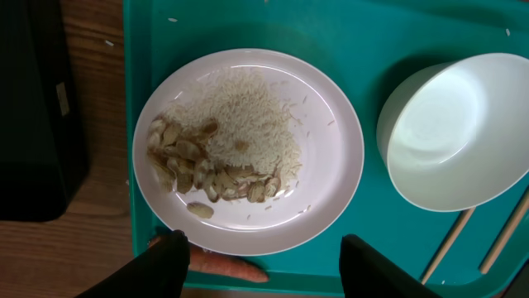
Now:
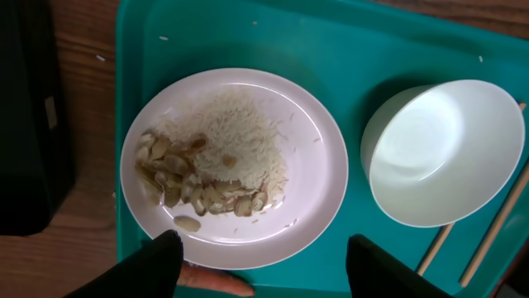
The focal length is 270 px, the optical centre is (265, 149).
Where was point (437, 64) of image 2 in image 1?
[460, 39]
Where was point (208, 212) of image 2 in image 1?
[221, 198]
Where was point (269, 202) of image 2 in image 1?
[283, 188]
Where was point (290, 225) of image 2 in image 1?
[304, 211]
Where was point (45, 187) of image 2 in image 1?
[60, 174]
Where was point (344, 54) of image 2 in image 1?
[359, 31]
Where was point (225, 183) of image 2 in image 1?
[237, 168]
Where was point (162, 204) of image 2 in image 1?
[175, 190]
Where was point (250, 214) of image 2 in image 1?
[263, 200]
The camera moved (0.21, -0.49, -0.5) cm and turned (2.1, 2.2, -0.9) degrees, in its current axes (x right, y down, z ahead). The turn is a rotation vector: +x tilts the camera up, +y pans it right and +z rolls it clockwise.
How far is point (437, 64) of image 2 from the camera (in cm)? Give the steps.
In image 1: (460, 39)
Lens distortion: small
Corrected for the turn = (460, 39) rotated by (-2.1, -2.2, 0.9) degrees = (444, 56)
Parallax in y = 56 − 64 = -8 px, too small to triangulate
Depth ≈ 22.0 cm
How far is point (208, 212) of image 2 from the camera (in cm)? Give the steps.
In image 1: (221, 198)
Lens distortion: small
Corrected for the turn = (221, 198) rotated by (-2.1, -2.2, 0.9) degrees = (209, 208)
Parallax in y = 208 − 212 = -4 px, too small to triangulate
Depth ≈ 24.9 cm
